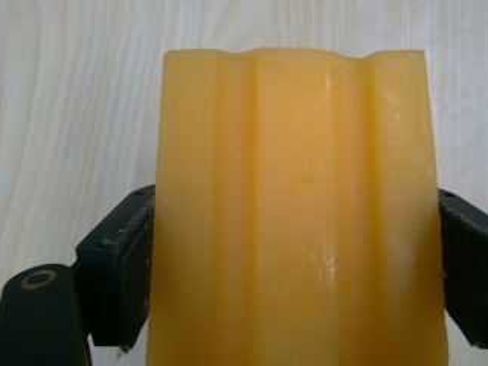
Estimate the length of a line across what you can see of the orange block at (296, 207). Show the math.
Real span ~ 6.6 cm
Edges: (154, 207), (438, 207)
Apparent span = 438 - 154 = 284 px
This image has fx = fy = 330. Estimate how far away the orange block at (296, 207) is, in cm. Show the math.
Depth = focal length * real span / apparent span = 330 * 6.6 / 284 = 7.7 cm
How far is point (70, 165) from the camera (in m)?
0.174
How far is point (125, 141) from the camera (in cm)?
17.6
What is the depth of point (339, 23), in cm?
18.4
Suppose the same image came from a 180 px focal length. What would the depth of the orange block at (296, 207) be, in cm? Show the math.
Depth = focal length * real span / apparent span = 180 * 6.6 / 284 = 4.2 cm
